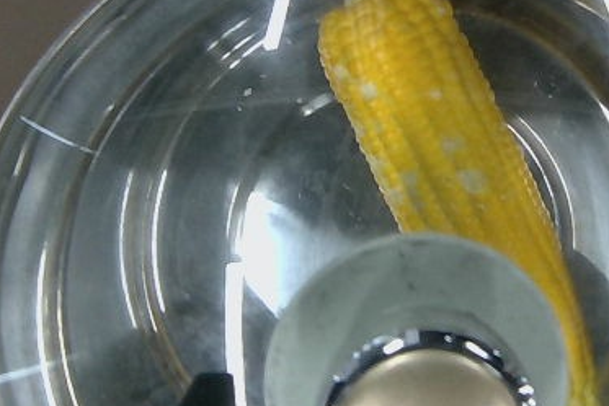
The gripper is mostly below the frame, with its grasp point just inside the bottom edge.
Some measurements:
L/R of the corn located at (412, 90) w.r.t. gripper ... left
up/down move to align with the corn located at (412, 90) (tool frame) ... 5.8cm up
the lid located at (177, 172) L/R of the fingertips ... left
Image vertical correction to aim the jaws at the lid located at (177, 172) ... up
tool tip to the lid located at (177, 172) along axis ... 11.2cm
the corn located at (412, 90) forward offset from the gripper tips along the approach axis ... 8.1cm
